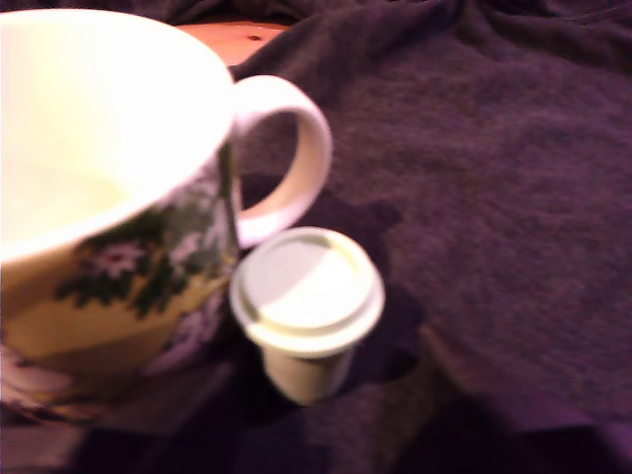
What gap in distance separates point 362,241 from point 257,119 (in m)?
0.07

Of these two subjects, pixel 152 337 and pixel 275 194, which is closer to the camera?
pixel 152 337

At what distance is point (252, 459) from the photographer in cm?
11.3

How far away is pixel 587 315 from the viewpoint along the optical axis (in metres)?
0.15

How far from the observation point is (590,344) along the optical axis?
142 mm

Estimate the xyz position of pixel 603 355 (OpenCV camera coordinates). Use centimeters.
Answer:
(8.8, 3.6, 13.9)

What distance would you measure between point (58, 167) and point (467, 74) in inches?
8.78

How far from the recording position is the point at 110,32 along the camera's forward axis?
0.11 metres

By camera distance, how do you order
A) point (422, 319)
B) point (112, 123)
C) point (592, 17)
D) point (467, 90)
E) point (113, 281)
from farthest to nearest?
point (592, 17) > point (467, 90) > point (422, 319) > point (112, 123) > point (113, 281)

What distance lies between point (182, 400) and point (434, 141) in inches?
6.69

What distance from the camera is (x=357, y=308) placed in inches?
3.95

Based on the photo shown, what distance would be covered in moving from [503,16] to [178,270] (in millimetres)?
303

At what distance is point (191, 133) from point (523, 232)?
0.13 metres

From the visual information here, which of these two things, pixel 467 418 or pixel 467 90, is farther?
pixel 467 90

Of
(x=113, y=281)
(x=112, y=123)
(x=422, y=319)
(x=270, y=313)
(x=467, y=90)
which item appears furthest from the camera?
(x=467, y=90)

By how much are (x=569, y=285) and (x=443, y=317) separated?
0.162 ft

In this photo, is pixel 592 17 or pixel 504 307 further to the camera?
pixel 592 17

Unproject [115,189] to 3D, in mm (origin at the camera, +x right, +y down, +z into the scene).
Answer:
(-59, -15, 129)

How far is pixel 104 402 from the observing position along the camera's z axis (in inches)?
3.76

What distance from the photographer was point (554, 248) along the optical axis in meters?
0.17

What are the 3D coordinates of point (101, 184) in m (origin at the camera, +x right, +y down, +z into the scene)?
(-0.062, -0.016, 0.128)

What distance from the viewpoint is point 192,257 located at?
0.09m

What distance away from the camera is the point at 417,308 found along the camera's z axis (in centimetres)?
14.8
